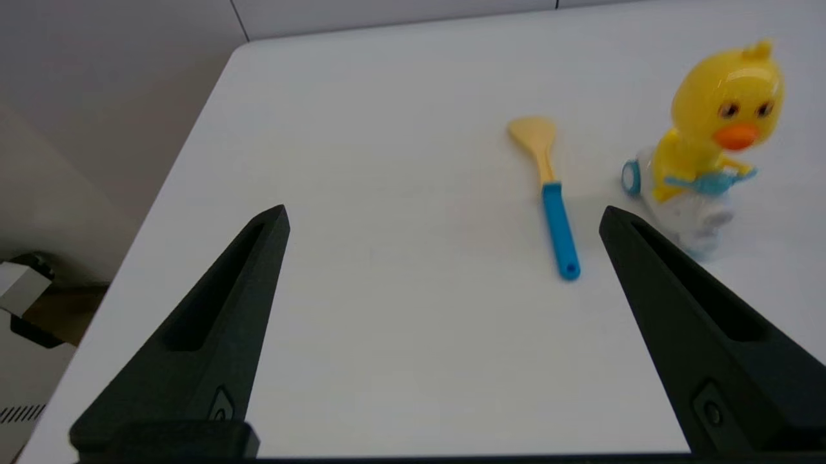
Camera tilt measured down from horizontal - 52°
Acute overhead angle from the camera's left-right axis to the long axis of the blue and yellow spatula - 86°
